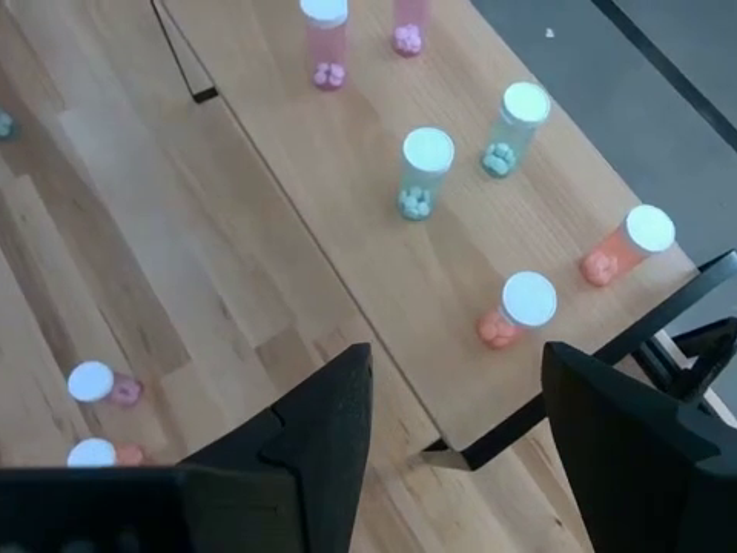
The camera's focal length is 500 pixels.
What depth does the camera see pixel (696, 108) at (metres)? 1.576
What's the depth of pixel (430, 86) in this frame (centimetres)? 34.4
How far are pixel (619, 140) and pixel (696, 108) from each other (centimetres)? 34.0
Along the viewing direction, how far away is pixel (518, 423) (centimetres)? 24.1
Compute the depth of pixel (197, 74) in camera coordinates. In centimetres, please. 52.1
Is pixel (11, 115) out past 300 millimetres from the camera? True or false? True
